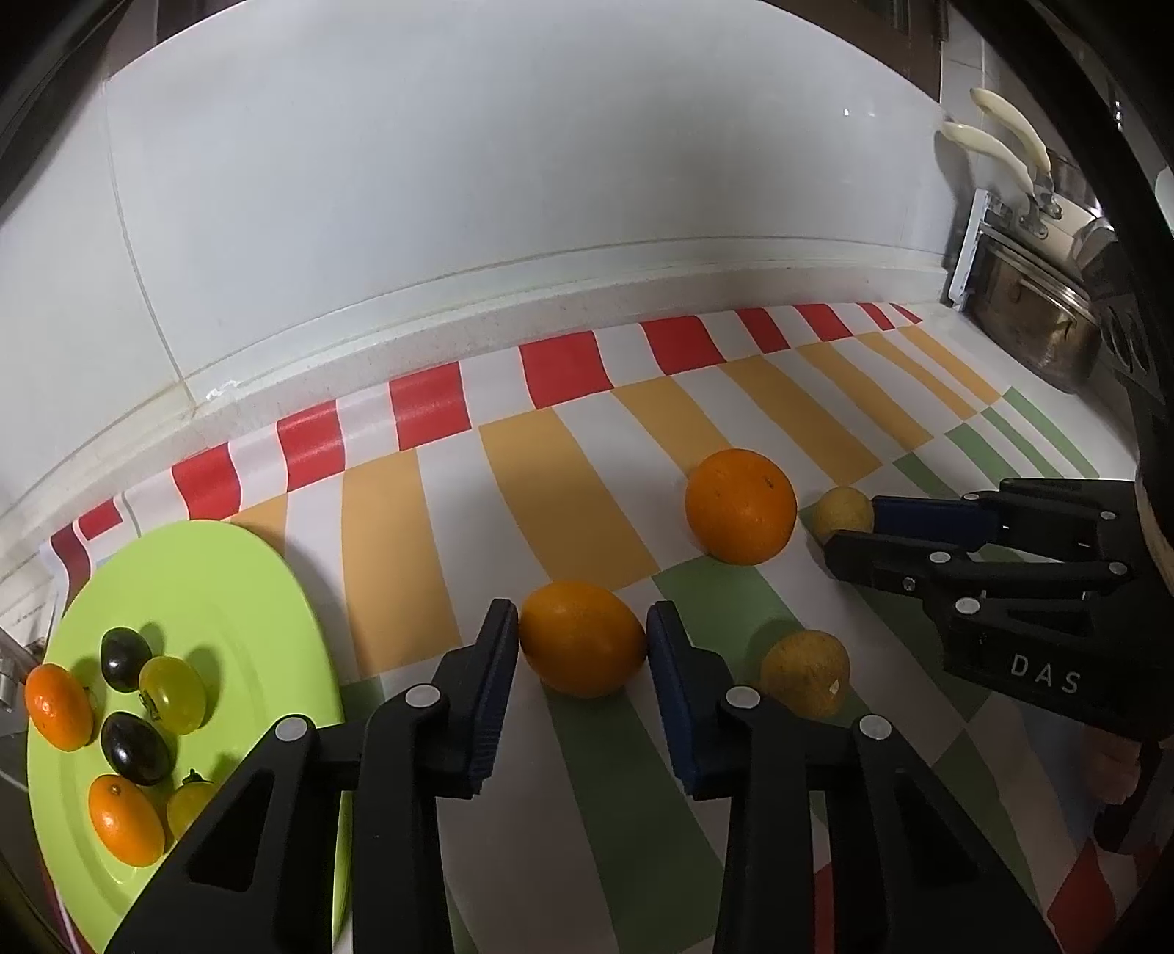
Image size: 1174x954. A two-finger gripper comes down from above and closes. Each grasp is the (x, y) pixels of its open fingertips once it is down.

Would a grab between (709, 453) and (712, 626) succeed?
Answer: Yes

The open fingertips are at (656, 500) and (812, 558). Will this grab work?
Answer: Yes

